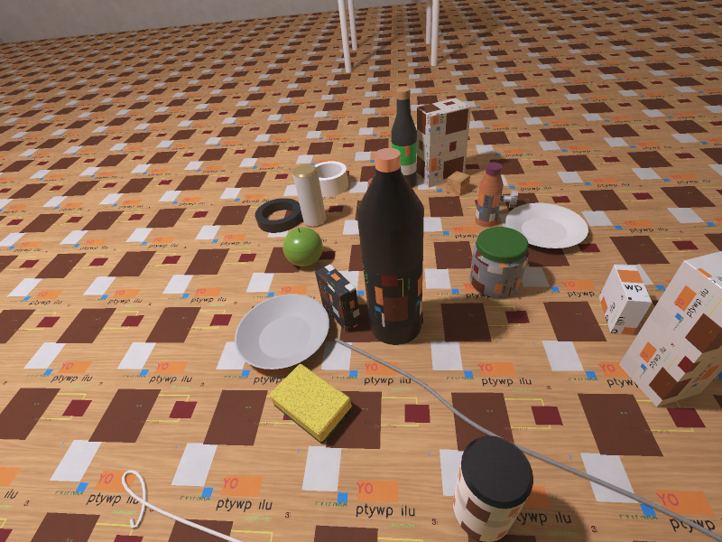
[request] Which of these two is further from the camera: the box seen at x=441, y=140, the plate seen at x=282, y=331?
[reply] the box
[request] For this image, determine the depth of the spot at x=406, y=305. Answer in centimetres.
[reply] 57.4 centimetres
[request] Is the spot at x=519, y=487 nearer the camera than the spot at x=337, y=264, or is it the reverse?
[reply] the spot at x=519, y=487
